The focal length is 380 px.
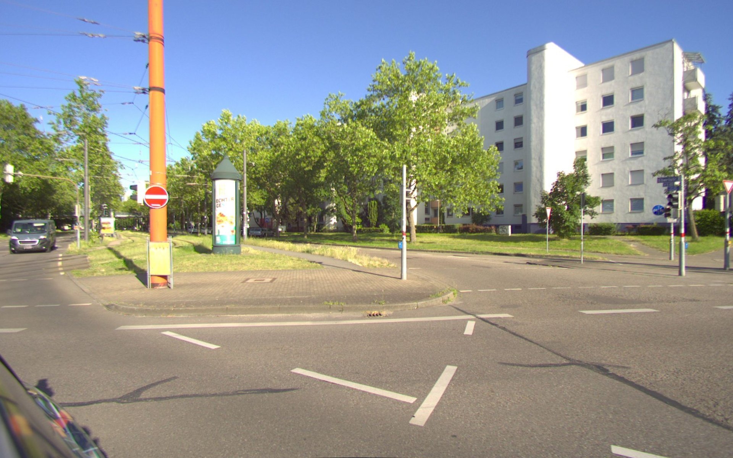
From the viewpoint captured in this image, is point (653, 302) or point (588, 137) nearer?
point (653, 302)

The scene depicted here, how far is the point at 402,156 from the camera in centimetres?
2908

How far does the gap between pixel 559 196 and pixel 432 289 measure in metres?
27.4

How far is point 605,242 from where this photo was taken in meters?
29.5

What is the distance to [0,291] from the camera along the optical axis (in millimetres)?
10372

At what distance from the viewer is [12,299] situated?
29.0ft

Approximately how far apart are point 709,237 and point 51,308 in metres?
38.0

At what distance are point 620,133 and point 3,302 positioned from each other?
48.3 meters

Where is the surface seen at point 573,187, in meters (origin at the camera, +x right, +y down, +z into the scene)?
(17.63, -3.23, 31.54)

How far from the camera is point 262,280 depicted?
37.8 feet

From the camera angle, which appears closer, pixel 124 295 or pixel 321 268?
pixel 124 295

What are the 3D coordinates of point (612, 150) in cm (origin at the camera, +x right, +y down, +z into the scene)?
(2667, -795, 4045)

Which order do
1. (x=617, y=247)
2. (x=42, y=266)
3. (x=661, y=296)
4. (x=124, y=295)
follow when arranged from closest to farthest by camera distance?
(x=661, y=296) → (x=124, y=295) → (x=42, y=266) → (x=617, y=247)

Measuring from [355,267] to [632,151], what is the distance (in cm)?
3809

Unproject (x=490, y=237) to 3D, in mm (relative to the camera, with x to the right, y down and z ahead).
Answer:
(13654, 956, 40123)

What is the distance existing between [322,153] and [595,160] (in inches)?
1167

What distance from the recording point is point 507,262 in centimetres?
1869

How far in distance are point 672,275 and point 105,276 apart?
19.5 m

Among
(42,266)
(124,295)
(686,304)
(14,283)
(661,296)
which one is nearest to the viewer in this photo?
(686,304)

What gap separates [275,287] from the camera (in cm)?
1027

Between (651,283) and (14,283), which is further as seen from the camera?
(14,283)

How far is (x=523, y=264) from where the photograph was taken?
677 inches

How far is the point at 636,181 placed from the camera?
3877 centimetres
